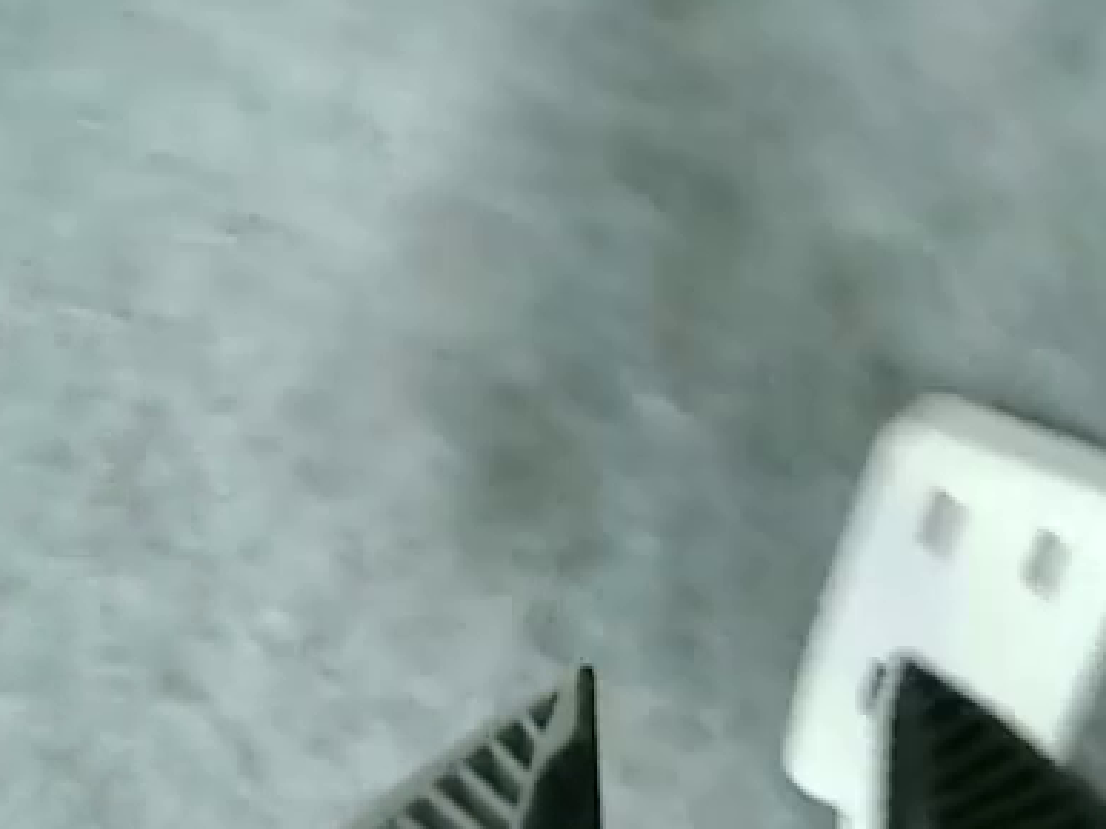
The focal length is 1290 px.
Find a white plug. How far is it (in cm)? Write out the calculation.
Position in the image: (998, 556)
Edges: (825, 596), (1091, 692)
Size in the image = √((1091 - 825)² + (692 - 596)²) = 283 px
Real size ≈ 3.7 cm
Depth = focal length × real size / size in the image = 1290 × 3.7 / 283 = 16.9 cm
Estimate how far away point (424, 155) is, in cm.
19.8
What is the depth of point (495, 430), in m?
0.196
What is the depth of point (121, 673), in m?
0.229
